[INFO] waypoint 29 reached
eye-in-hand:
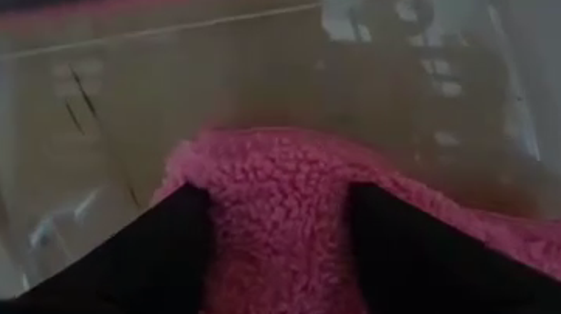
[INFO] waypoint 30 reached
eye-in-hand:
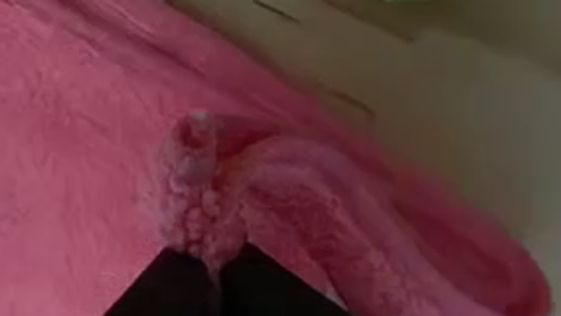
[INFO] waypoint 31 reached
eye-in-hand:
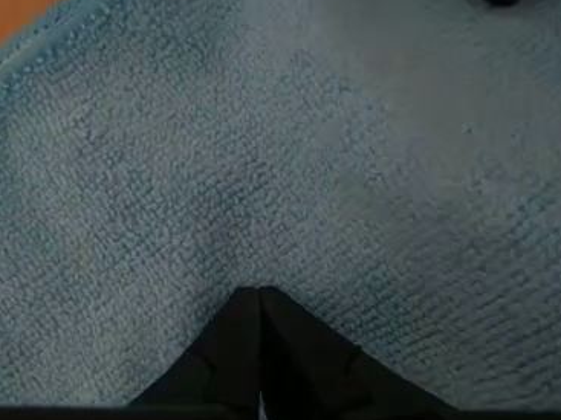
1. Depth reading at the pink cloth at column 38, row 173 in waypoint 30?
~150 millimetres
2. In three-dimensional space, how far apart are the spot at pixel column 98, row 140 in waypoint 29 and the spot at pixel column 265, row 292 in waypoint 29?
~49 millimetres
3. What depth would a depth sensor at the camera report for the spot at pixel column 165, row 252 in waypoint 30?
~95 millimetres
